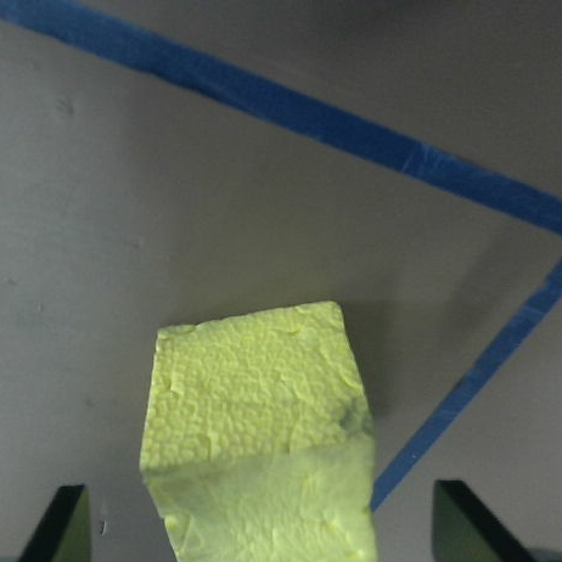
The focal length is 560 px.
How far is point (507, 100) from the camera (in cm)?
14.6
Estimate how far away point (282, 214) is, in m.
0.16
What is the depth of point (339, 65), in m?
0.14
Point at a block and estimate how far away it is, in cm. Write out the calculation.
Pixel: (256, 462)
Edges: (142, 447), (372, 442)
Span in pixels = √((372 − 142)² + (447 − 442)²) = 230 px
True span ≈ 5.7 cm
Distance from the camera = focal length × true span ÷ span in pixels = 560 × 5.7 ÷ 230 = 13.9 cm
